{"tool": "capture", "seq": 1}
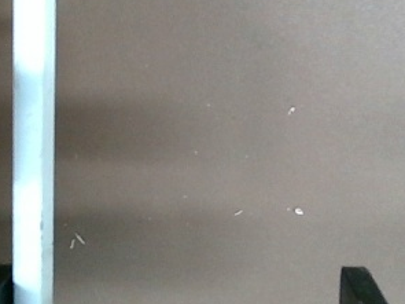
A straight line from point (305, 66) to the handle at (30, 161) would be 17.4 cm long.
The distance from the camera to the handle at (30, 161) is 13.3 cm.
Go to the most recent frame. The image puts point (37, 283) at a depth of 14.1 cm.
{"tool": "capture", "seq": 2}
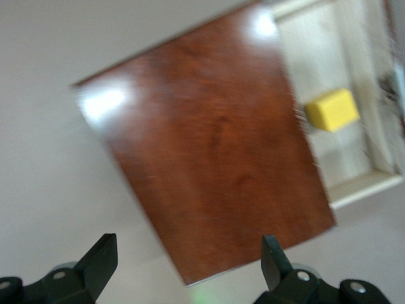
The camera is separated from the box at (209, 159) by 33.9 cm.
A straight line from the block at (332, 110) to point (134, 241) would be 52.6 cm long.
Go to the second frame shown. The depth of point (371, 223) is 61.5 cm.
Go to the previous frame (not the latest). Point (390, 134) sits 27.6 cm from the camera.
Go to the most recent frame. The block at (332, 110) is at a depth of 37.8 cm.
